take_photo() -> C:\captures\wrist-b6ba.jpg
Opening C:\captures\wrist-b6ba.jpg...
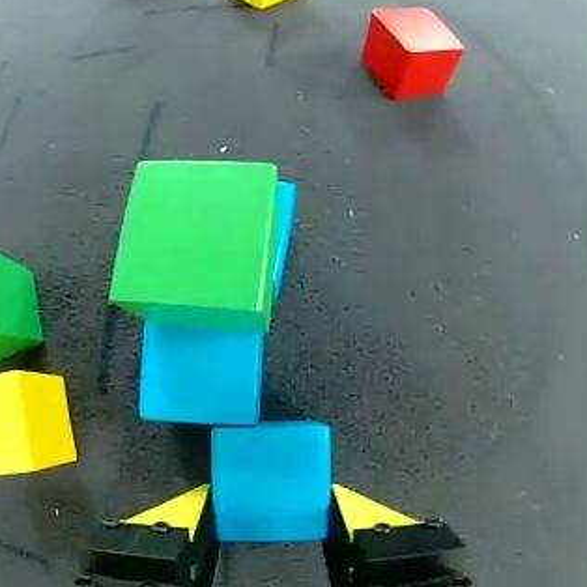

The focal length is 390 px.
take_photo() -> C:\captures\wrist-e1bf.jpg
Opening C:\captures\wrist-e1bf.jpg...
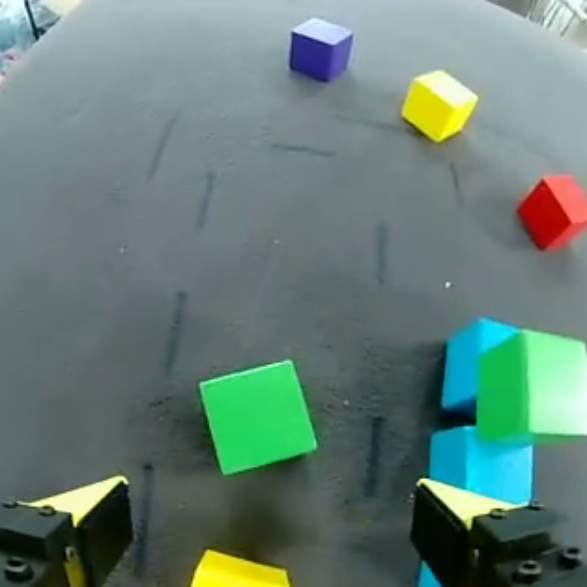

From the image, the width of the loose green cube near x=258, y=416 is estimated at 3 cm.
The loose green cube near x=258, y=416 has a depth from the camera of 12 cm.
